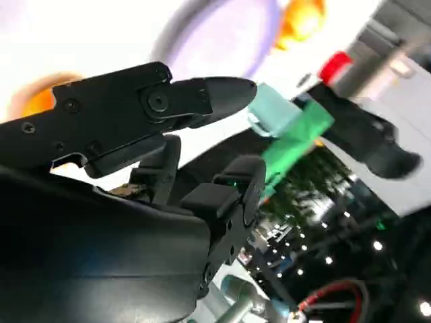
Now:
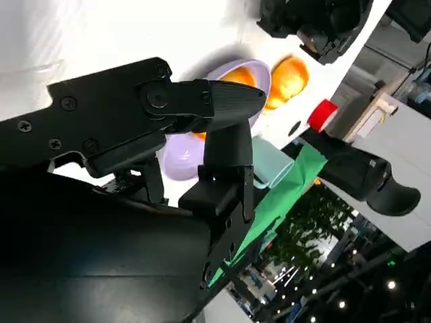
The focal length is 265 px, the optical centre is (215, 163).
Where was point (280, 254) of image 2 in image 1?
[275, 211]
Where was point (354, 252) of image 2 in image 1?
[347, 215]
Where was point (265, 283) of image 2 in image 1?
[258, 238]
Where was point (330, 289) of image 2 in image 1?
[320, 247]
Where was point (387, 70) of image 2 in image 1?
[409, 28]
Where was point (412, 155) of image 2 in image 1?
[420, 122]
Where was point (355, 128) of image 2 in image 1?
[366, 89]
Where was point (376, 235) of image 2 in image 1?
[371, 199]
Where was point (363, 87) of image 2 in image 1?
[380, 45]
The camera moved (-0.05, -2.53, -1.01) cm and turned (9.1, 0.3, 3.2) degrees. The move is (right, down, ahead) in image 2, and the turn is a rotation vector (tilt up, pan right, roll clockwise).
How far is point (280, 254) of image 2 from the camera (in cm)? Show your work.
Match in image 1: (275, 211)
Lens distortion: small
With the camera's turn undone = (275, 211) rotated by (-9.1, -0.3, -3.2) degrees = (280, 252)
Shift in y = 252 - 254 = -2 px, too small to triangulate
Depth by eye ~ 414.8 cm
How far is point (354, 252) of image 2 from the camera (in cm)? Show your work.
Match in image 1: (347, 215)
Lens distortion: small
With the camera's turn undone = (347, 215) rotated by (-9.1, -0.3, -3.2) degrees = (355, 252)
Shift in x = 355 - 354 = 1 px, too small to triangulate
Depth by eye ~ 428.3 cm
